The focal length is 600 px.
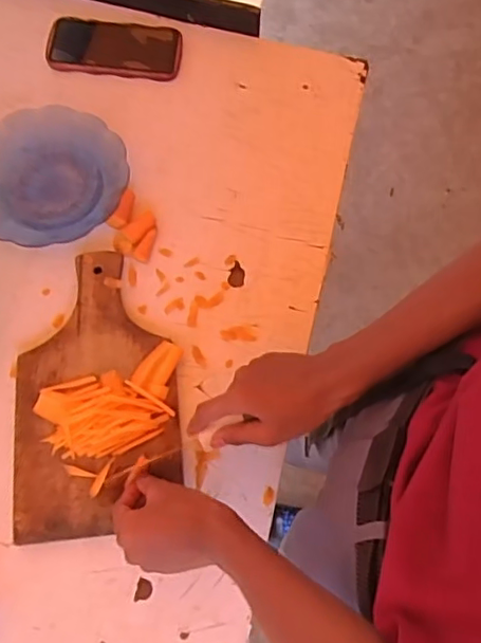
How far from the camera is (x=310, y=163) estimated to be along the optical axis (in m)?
0.74

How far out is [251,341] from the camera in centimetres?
66.7

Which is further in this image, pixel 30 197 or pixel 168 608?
pixel 30 197

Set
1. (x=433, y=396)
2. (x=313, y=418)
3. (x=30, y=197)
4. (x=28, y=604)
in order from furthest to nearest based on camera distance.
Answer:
(x=30, y=197) → (x=28, y=604) → (x=313, y=418) → (x=433, y=396)

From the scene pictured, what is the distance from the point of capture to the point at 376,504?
1.361 feet

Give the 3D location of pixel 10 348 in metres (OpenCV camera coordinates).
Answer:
(-0.249, 0.028, 0.665)

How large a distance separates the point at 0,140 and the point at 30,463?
370mm

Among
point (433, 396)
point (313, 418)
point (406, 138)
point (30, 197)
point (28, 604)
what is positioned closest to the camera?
point (433, 396)

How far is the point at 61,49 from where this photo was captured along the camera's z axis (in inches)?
30.14

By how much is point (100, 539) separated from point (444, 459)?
1.238 ft

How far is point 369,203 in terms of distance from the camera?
1537 millimetres

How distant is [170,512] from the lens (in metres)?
0.51

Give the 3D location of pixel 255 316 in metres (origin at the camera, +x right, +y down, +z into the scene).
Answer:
(0.017, -0.006, 0.676)

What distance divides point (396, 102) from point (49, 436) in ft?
4.60

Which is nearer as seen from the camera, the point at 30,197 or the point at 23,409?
the point at 23,409

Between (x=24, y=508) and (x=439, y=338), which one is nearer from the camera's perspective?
(x=439, y=338)

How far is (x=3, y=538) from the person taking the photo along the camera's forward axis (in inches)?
23.49

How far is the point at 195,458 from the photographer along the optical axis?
62.1 centimetres

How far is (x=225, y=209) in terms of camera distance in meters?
0.71

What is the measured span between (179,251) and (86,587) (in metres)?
0.36

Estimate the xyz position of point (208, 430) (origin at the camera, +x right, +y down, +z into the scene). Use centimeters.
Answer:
(-2.9, 10.0, 56.2)

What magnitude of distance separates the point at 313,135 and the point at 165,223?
0.22 meters

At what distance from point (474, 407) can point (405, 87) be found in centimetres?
153.3
